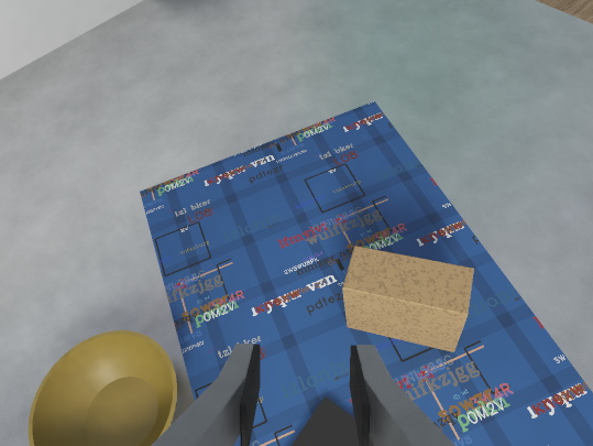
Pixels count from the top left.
distance from camera to the bowl located at (101, 409)? I need it in inches. Roughly is fine. Answer in a sentence.
It's roughly 15 inches from the lens.

Which is closer to where the photo was taken from, the box located at (407, 297) or the spot at pixel (375, 45)? Answer in a sentence.
The nearer one is the box located at (407, 297).

What's the range from the camera to the spot at pixel (372, 317)? I need it in inches. Roughly is fine. Answer in a sentence.
The spot at pixel (372, 317) sits about 14 inches away.

How far into the scene is the spot at pixel (36, 408), counting from the camera? I need it in inches. Roughly is fine. Tell me briefly.
Roughly 14 inches from the viewpoint.

